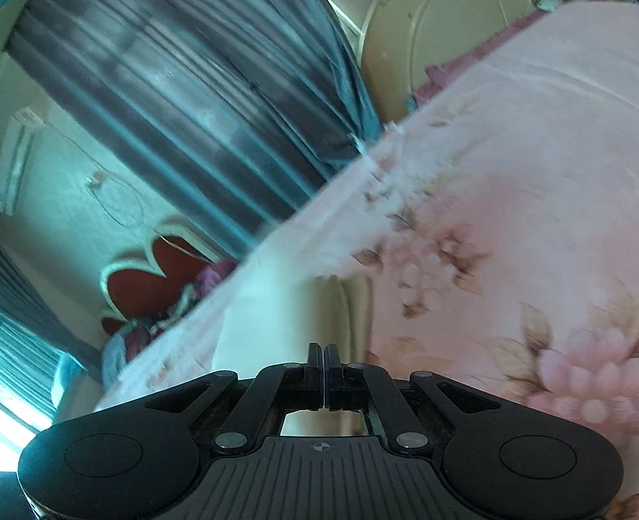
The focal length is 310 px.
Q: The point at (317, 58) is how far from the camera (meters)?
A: 1.256 m.
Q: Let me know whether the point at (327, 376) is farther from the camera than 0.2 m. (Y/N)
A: N.
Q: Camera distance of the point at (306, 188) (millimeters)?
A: 1599 mm.
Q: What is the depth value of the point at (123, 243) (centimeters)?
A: 182.8 cm.
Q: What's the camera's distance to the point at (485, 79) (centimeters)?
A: 37.8 cm.
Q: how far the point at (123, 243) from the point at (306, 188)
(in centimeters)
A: 133.0 cm.
